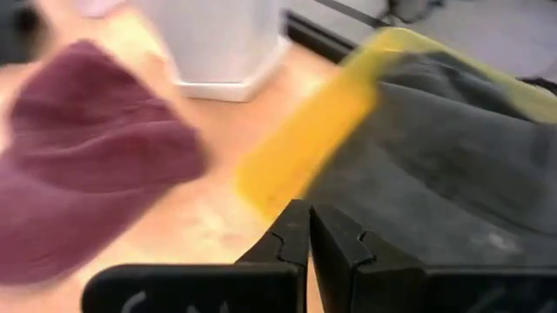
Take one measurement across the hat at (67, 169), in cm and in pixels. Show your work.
True size ≈ 12.5 cm
Edge pixels: (15, 101), (117, 234)
Apparent size = √((117 − 15)² + (234 − 101)²) = 168 px
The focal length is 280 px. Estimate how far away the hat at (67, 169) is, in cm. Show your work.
Distance = focal length × true size ÷ apparent size = 280 × 12.5 ÷ 168 = 20.8 cm
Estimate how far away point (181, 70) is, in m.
0.256
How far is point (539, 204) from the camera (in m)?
0.180
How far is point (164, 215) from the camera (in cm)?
22.7
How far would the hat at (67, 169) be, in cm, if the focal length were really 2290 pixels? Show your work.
Distance = focal length × true size ÷ apparent size = 2290 × 12.5 ÷ 168 = 170.4 cm
